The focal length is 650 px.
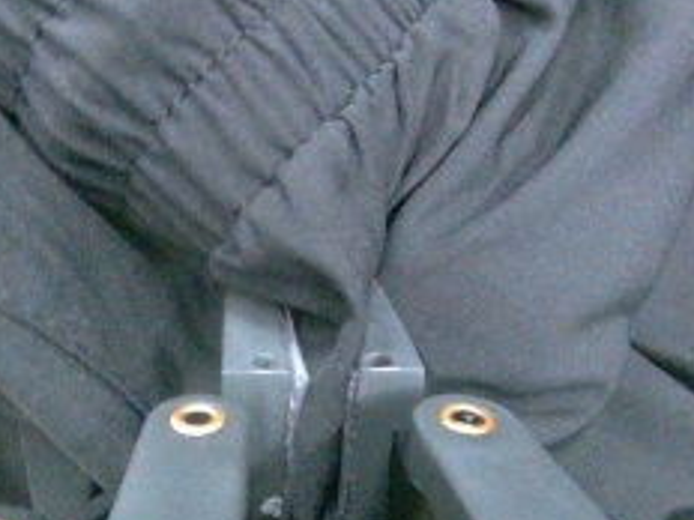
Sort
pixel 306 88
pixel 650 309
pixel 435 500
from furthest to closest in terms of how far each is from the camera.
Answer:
pixel 650 309, pixel 306 88, pixel 435 500

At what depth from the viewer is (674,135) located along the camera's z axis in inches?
6.17

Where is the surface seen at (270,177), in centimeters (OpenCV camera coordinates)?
(-1.1, -1.2, 9.2)

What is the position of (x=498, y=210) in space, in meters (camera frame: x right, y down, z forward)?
(0.027, -0.009, 0.126)

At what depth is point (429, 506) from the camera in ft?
0.230

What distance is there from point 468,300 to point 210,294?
1.75 inches

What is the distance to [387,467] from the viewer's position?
83 millimetres

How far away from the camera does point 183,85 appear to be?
0.362ft

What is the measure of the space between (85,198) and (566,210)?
0.295ft

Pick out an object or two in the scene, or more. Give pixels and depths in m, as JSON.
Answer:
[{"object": "gathered elastic waistband", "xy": [228, 82], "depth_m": 0.110}]

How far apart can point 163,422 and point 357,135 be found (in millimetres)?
49

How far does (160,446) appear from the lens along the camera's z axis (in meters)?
0.065

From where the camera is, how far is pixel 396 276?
0.381 feet

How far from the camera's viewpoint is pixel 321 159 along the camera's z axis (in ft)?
0.305

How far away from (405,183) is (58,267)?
0.058 m

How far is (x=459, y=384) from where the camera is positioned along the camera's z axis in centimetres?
11.5

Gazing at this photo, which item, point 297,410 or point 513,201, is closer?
point 297,410

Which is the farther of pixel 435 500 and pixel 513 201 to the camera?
pixel 513 201
